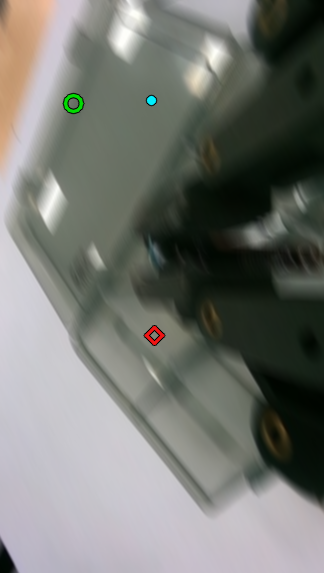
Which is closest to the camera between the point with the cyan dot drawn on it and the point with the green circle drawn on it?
point with the cyan dot drawn on it
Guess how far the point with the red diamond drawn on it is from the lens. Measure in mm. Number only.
189
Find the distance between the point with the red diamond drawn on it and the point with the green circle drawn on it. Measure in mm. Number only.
184
